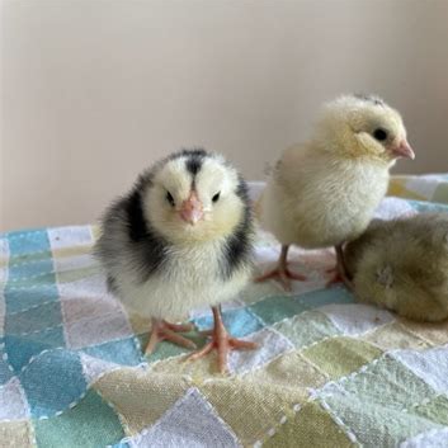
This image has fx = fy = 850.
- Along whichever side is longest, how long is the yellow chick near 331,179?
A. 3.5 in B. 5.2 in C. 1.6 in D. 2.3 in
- A
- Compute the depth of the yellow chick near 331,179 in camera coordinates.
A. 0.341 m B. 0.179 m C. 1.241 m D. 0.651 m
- A
